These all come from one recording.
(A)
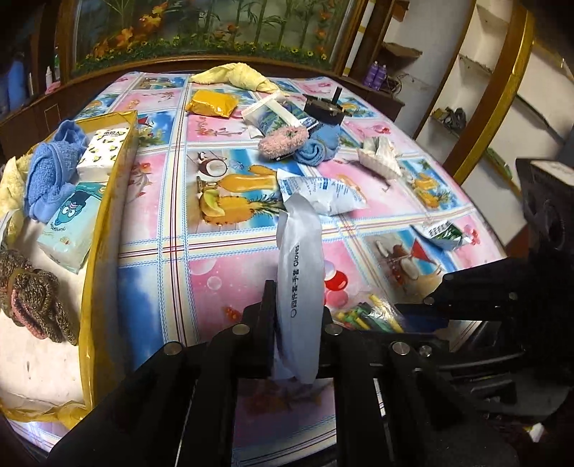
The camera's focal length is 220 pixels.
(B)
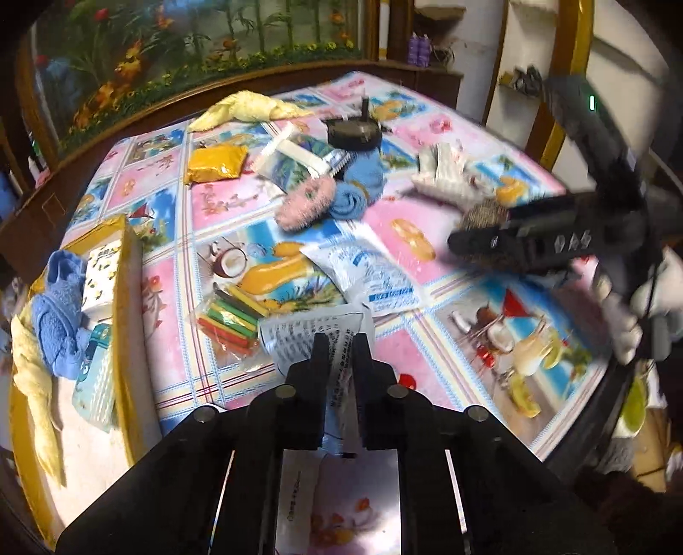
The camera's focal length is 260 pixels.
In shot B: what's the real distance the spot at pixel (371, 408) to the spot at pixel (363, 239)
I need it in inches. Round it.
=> Around 6 inches
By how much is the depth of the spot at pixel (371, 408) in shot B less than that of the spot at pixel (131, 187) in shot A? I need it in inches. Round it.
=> 4 inches
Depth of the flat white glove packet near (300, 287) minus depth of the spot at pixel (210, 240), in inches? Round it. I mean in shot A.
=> Around -3 inches
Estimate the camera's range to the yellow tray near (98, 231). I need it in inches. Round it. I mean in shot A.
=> Around 3 inches
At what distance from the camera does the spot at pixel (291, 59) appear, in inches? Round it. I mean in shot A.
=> Around 42 inches
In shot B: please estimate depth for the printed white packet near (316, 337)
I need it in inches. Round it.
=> Around 4 inches
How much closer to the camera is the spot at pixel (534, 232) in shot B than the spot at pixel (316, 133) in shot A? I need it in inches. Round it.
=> 6 inches
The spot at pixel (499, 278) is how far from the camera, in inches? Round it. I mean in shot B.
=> Around 8 inches
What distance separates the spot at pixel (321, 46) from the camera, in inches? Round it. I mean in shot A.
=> Around 42 inches
